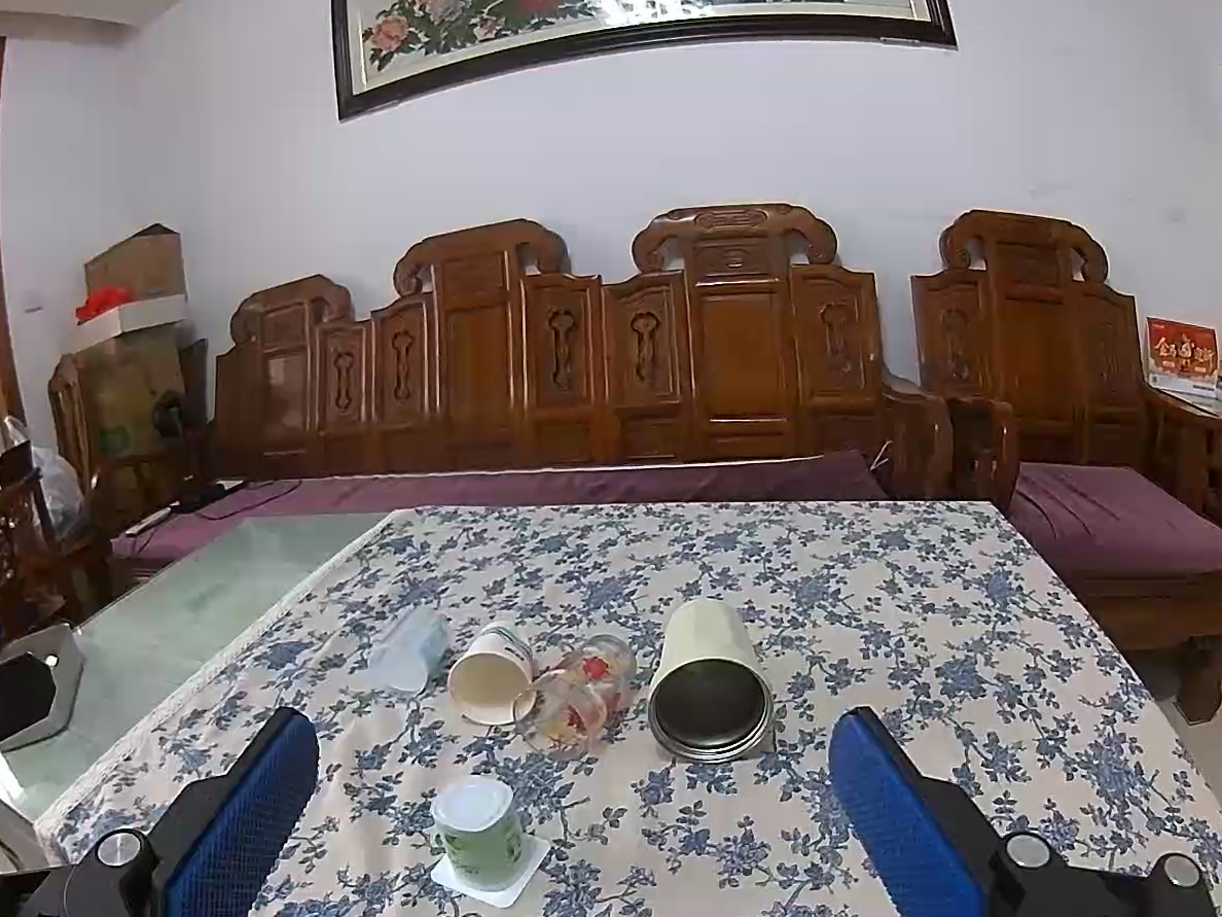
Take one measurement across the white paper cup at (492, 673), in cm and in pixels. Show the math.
True size ≈ 5.9 cm
Opposite edges: (460, 657), (525, 689)
Size in pixels = √((525 − 460)² + (689 − 657)²) = 72 px
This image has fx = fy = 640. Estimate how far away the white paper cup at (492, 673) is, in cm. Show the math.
Distance = focal length × true size / size in pixels = 640 × 5.9 / 72 = 52.4 cm
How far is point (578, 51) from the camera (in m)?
1.356
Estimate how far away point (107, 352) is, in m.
1.634
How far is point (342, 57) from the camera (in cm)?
147.4
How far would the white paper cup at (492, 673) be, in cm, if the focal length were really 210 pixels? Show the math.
Distance = focal length × true size / size in pixels = 210 × 5.9 / 72 = 17.2 cm
